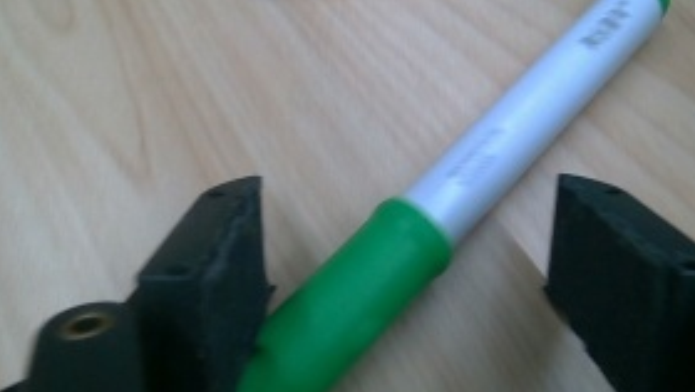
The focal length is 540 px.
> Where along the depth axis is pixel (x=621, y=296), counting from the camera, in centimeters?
Somewhere near 7.2cm.
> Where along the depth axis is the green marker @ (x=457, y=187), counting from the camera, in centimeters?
Somewhere near 10.2cm.
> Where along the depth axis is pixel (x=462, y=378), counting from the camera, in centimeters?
Somewhere near 10.1cm.
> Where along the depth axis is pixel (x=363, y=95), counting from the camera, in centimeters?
Somewhere near 12.6cm.
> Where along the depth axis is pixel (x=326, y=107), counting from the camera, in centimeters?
Somewhere near 12.4cm.
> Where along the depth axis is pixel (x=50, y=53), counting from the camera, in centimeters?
Somewhere near 13.0cm.
